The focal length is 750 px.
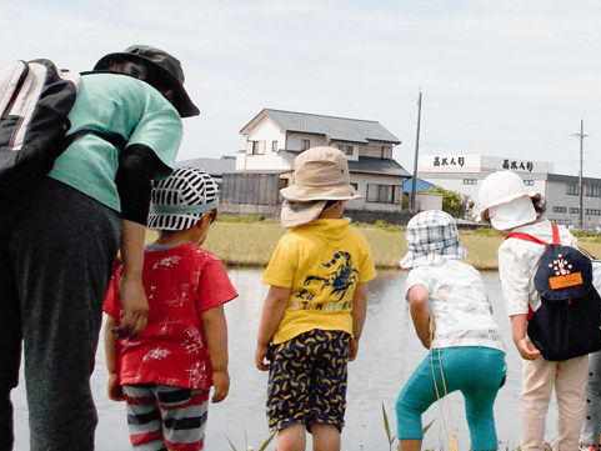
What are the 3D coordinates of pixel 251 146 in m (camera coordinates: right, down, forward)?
(-2.20, -3.56, 34.10)

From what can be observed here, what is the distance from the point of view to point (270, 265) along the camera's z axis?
8.54ft

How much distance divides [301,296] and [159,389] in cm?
62

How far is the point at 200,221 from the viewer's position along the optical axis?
242cm

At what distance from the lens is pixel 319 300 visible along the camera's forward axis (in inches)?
103

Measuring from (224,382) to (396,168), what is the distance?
30.9 meters

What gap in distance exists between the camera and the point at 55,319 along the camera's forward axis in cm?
170

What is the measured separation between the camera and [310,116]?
1317 inches

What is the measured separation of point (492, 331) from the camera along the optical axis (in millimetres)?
2803

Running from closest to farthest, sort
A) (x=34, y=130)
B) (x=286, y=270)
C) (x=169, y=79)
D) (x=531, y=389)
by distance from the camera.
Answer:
(x=34, y=130)
(x=169, y=79)
(x=286, y=270)
(x=531, y=389)

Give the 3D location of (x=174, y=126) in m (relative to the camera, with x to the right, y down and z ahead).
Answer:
(-0.33, -0.26, 1.95)

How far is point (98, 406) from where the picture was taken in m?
4.07

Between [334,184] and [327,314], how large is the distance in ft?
1.59

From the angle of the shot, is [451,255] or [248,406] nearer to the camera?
[451,255]

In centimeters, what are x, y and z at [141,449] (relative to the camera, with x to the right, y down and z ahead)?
(-49, 69, 233)

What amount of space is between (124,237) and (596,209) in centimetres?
6351

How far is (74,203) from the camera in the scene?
1.69 m

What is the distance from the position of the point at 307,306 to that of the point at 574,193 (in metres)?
61.5

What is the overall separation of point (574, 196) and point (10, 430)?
62.4 meters

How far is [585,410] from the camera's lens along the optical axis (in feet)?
11.3

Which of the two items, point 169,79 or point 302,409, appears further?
point 302,409

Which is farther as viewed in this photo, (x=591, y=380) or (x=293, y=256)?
(x=591, y=380)

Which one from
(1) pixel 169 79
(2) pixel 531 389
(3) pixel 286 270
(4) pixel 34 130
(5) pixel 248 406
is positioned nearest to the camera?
(4) pixel 34 130
